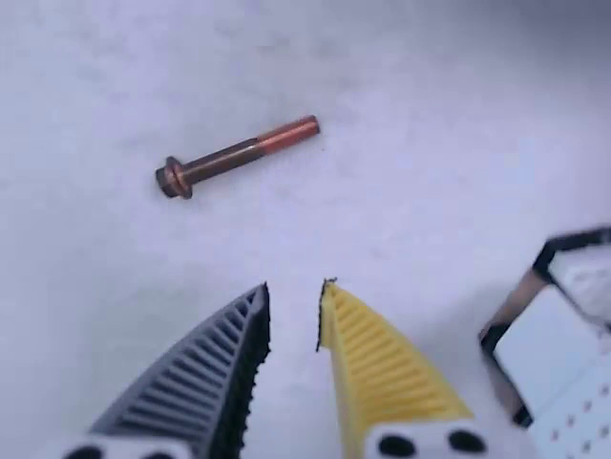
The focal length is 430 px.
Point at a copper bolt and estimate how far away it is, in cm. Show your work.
Pixel: (234, 156)
Edge pixels: (157, 184), (305, 140)
Size in pixels = sqrt((305 - 157)^2 + (184 - 140)^2) = 154 px
Actual size: about 7.3 cm
Distance from the camera = focal length * actual size / size in pixels = 430 * 7.3 / 154 = 20.4 cm
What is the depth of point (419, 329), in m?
0.24
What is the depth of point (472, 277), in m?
0.23
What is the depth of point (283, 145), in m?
0.20
